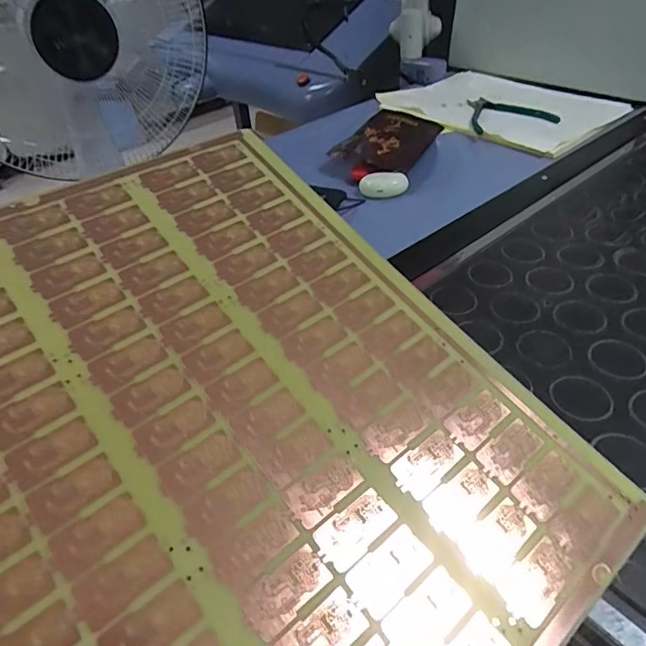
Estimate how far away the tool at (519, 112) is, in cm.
74.5
